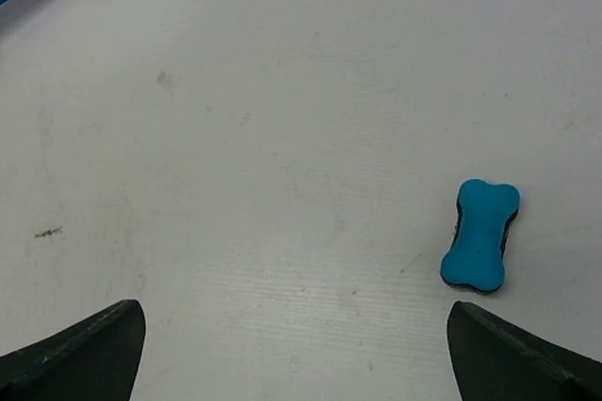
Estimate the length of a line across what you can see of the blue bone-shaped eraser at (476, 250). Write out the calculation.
Real size ≈ 6.9 cm
Edge pixels: (469, 287), (491, 184)
Size in the image = sqrt((491 - 469)^2 + (287 - 184)^2) = 105 px
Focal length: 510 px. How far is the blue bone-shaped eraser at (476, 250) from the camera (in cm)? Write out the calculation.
Distance from the camera = focal length * real size / size in the image = 510 * 6.9 / 105 = 33.5 cm
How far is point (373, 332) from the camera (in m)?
0.342
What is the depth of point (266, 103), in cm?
41.3
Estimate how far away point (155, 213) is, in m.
0.415
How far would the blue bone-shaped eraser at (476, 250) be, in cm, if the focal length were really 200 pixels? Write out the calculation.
Distance from the camera = focal length * real size / size in the image = 200 * 6.9 / 105 = 13.1 cm
